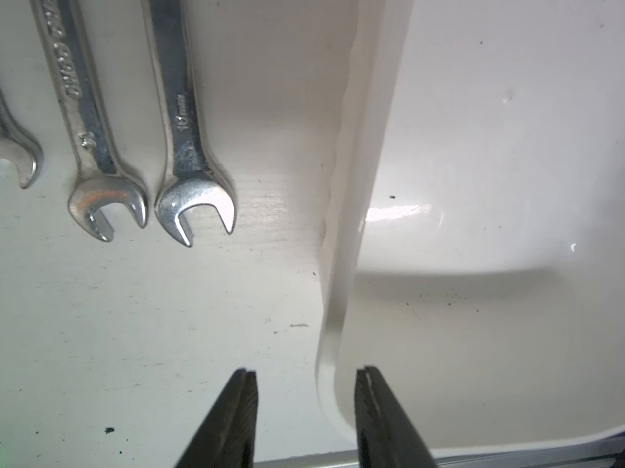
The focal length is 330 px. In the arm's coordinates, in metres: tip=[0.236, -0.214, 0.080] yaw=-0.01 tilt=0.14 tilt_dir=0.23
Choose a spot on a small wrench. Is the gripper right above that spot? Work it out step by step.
Small wrench: pixel (193, 183)
Where the gripper would land: (289, 242)
Gap right in the image ≈ -0.039 m
Gap up in the image ≈ 0.032 m
Image right, in the arm's axes = (cos(yaw), sin(yaw)) = (cos(-0.01), sin(-0.01)) = (1.000, -0.010)
Image up, in the arm's axes = (-sin(yaw), cos(yaw)) = (0.010, 1.000)
Move = gap right × image right + gap up × image up = -0.039 × (1.000, -0.010) + 0.032 × (0.010, 1.000) = (-0.039, 0.032) m
Target = tip + move = (0.236, -0.214) + (-0.039, 0.032) = (0.197, -0.182) m
Length of the move = √((-0.039)² + 0.032²) = 0.050 m
Lined up (within 0.02 m)? 0.050 ≥ 0.02, so no
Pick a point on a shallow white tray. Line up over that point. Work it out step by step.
Shallow white tray: pixel (556, 245)
Where the gripper would land: (289, 242)
Gap right in the image ≈ 0.142 m
Gap up in the image ≈ -0.012 m
Image right, in the arm's axes = (cos(yaw), sin(yaw)) = (cos(-0.01), sin(-0.01)) = (1.000, -0.010)
Image up, in the arm's axes = (-sin(yaw), cos(yaw)) = (0.010, 1.000)
Move = gap right × image right + gap up × image up = 0.142 × (1.000, -0.010) + (-0.012) × (0.010, 1.000) = (0.142, -0.013) m
Target = tip + move = (0.236, -0.214) + (0.142, -0.013) = (0.378, -0.227) m
Length of the move = √(0.142² + (-0.013)²) = 0.143 m
Lined up before the move (within 0.02 m)? 0.143 ≥ 0.02, so no
